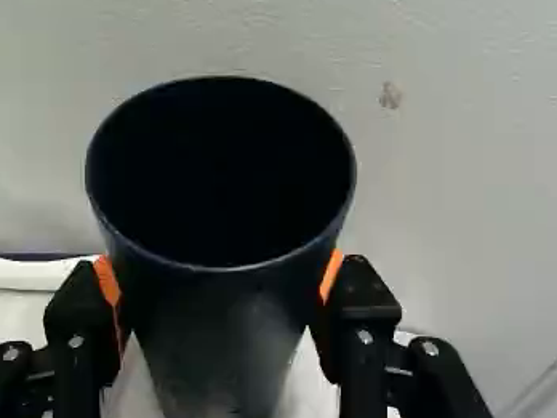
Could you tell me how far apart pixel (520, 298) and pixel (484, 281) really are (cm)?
Approx. 2.6 centimetres
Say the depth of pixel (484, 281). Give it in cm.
Approx. 24.4 centimetres
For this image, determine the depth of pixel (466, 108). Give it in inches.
Approx. 7.0 inches
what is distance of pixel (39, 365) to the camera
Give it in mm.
Approx. 115 millimetres
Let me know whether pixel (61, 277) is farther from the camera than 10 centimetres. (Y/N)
Y
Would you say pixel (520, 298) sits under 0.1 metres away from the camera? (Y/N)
N
